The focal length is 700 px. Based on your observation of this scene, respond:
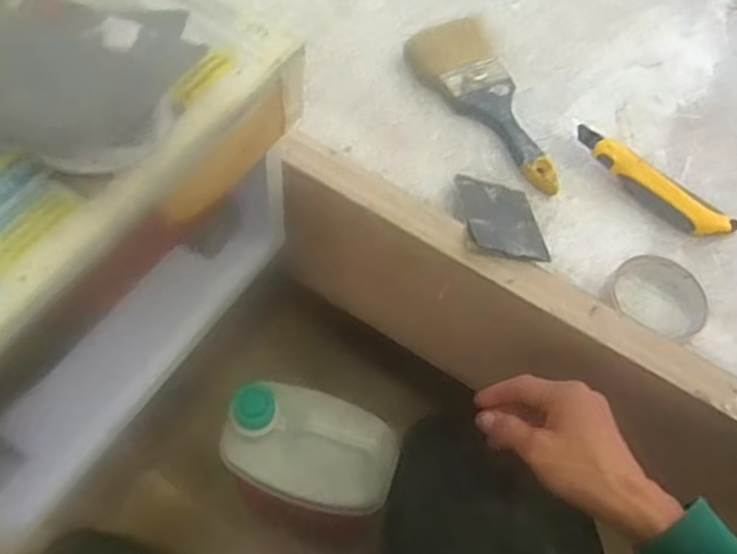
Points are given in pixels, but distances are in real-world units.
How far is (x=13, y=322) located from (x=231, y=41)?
0.218 m

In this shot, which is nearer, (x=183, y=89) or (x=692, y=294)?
(x=183, y=89)

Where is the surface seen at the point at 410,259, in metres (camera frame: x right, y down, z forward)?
(0.037, -0.015, 0.616)

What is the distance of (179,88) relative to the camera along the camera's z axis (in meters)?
0.425

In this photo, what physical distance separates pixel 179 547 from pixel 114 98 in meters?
0.645

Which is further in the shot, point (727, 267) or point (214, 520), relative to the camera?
point (214, 520)

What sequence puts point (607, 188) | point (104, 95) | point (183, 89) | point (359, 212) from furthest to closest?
point (607, 188), point (359, 212), point (183, 89), point (104, 95)

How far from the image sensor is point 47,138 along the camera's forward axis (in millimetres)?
356

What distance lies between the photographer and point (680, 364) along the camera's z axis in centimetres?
55.8

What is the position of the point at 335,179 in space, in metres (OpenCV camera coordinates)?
(-0.029, -0.084, 0.607)

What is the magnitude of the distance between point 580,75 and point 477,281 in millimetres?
314

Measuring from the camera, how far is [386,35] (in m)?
0.766

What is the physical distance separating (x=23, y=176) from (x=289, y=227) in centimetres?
30.3

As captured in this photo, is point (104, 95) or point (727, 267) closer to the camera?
point (104, 95)

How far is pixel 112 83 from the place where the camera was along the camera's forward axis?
0.373 metres

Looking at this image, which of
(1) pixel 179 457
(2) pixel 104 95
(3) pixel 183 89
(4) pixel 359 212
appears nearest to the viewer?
(2) pixel 104 95

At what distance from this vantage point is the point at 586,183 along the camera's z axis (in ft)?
2.236

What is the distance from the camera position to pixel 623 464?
0.483 metres

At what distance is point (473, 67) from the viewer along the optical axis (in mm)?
728

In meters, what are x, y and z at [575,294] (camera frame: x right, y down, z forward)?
(0.169, 0.014, 0.576)

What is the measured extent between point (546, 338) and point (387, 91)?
0.993 feet

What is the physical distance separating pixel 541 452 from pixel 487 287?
15.4cm

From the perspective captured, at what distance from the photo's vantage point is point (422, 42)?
719mm
